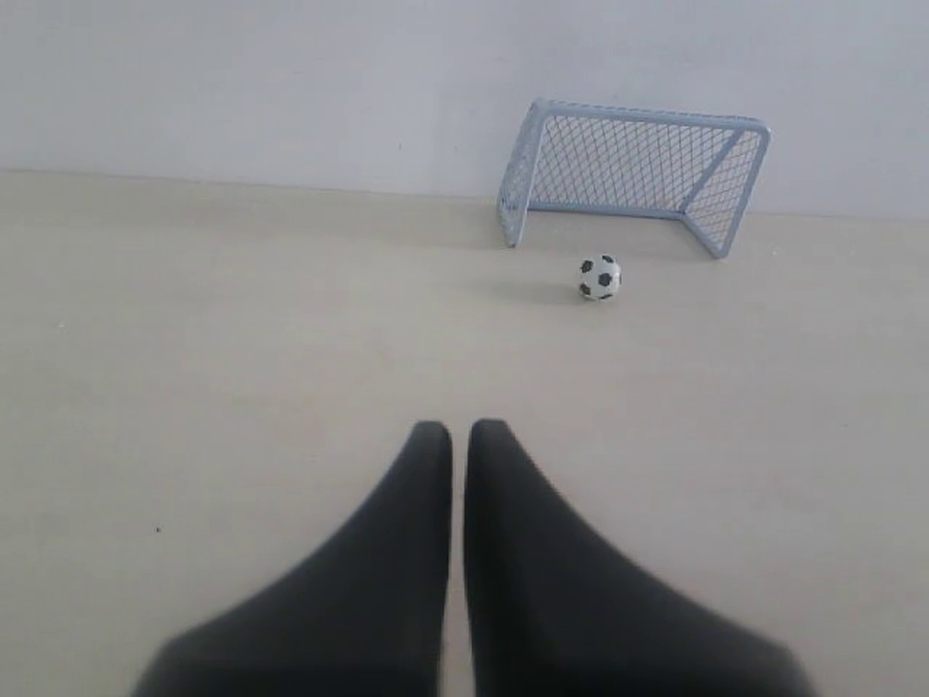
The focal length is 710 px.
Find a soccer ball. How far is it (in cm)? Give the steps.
Location: (601, 275)
Edges: (600, 254), (600, 299)
Size in the image = 299 - 254 = 45 px
Actual size ≈ 3.4 cm
Depth = focal length × actual size / size in the image = 710 × 3.4 / 45 = 53.6 cm
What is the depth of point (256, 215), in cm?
62.9
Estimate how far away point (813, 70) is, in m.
0.686
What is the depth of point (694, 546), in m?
0.362
